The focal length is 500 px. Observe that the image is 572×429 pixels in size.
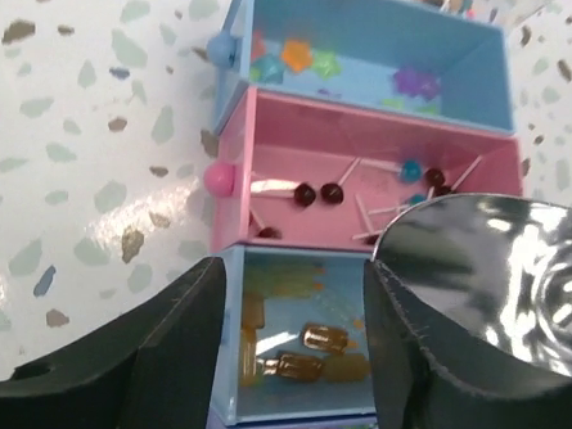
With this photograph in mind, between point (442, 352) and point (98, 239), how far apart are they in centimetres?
23.6

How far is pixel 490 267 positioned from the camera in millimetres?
176

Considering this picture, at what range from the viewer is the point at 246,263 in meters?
0.291

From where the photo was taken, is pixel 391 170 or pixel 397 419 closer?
pixel 397 419

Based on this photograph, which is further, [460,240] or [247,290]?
[247,290]

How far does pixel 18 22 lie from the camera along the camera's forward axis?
0.929 ft

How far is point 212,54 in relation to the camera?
27.6 centimetres

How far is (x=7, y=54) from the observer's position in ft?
0.914

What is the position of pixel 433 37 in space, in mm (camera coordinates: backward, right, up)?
(-313, 96, 115)

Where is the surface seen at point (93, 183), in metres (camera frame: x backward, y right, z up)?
(-0.282, -0.106, 0.018)

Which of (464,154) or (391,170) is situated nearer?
(464,154)

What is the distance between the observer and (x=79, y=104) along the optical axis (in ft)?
0.939

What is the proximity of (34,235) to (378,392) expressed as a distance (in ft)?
0.723

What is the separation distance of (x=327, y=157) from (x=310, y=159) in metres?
0.012

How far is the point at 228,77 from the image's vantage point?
0.948ft

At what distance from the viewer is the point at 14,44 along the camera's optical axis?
281mm

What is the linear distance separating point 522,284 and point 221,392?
13.4 cm

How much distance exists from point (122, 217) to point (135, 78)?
83 mm

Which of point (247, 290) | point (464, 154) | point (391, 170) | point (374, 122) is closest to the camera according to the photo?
point (374, 122)

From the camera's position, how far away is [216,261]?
0.140 meters

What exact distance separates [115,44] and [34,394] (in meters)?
0.283

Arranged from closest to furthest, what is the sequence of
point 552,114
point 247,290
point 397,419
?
point 397,419
point 247,290
point 552,114

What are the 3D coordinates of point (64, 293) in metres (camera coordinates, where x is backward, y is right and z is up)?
(-0.270, -0.114, -0.041)
